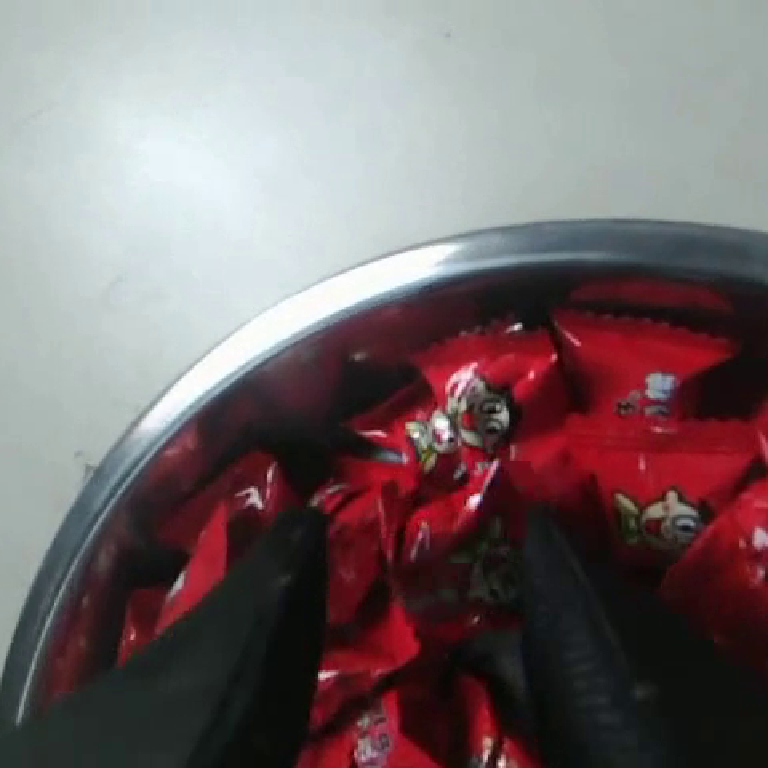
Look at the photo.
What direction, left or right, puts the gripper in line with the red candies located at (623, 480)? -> right
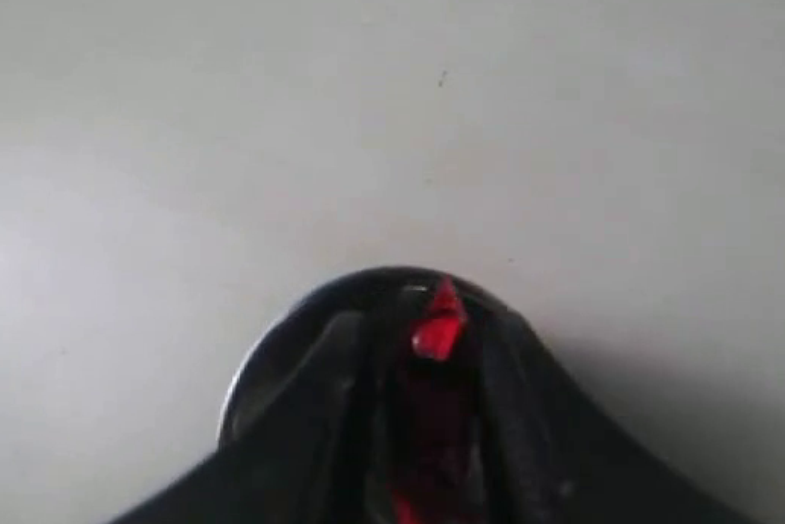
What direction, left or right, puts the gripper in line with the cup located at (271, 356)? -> left
